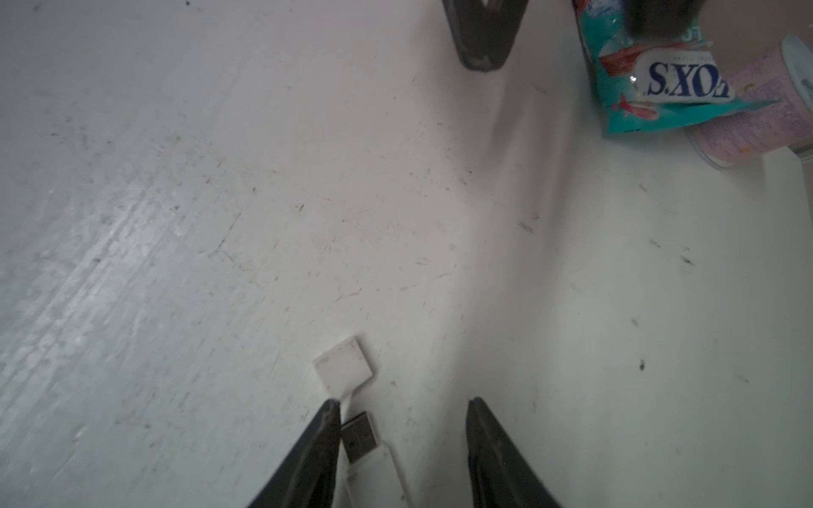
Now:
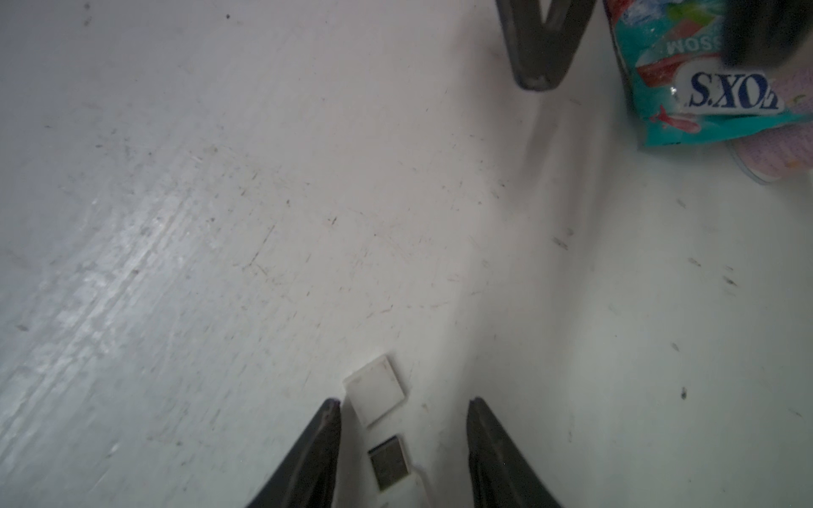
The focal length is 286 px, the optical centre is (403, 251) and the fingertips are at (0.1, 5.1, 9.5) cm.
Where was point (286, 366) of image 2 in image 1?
[255, 349]
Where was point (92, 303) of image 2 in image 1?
[52, 292]
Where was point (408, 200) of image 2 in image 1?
[376, 187]
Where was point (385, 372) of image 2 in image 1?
[353, 352]
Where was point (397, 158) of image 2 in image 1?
[364, 145]
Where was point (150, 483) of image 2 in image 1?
[118, 465]
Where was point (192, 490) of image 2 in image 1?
[162, 469]
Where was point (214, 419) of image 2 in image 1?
[183, 402]
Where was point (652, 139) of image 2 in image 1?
[613, 127]
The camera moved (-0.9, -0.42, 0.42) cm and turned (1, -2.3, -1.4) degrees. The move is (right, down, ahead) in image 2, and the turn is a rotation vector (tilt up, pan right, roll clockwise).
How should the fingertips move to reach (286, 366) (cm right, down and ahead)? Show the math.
Same point in image 1: (255, 349)
Lens distortion: small
Corrected for the turn = (255, 349) rotated by (-1, 2.3, 1.4) degrees = (266, 349)
Disparity in x = 266 - 286 = -20 px
Pixels from centre = 266 - 403 = -137 px
Depth = (focal length · move right - pixels from centre · move ahead) / disparity = (286 · (-0.9) - (-137) · 0.42) / (-20) = (-257.4 - (-57.54)) / (-20) = -199.86 / (-20) = 10.0 cm
Right of the camera ≈ -4.1 cm
Down from the camera ≈ 3.8 cm
From the fingertips = (right, down, depth) - fingertips = (-4.1, 3.8, 10.0) - (0.1, 5.1, 9.5) = (-4.2, -1.3, 0.5) cm
Is that point where the fingertips would close? maybe
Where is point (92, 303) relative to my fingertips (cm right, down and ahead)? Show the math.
Same point in image 1: (52, 292)
Lens distortion: small
Corrected for the turn = (52, 292) rotated by (-1, 2.3, 1.4) degrees = (78, 287)
Disparity in y = 287 - 303 = -16 px
Pixels from centre = 287 - 251 = 36 px
Depth = (focal length · move down - pixels from centre · move ahead) / disparity = (286 · (-0.42) - 36 · 0.42) / (-16) = (-120.12 - 15.12) / (-16) = -135.24 / (-16) = 8.5 cm
Right of the camera = (x - centre x) · depth / focal length = (92 - 403) · 8.5 / 286 = -9.2 cm
Down from the camera = (y - centre y) · depth / focal length = (303 - 251) · 8.5 / 286 = 1.5 cm
From the fingertips = (right, down, depth) - fingertips = (-9.2, 1.5, 8.5) - (0.1, 5.1, 9.5) = (-9.3, -3.6, -1.0) cm
Is that point where the fingertips would close? no
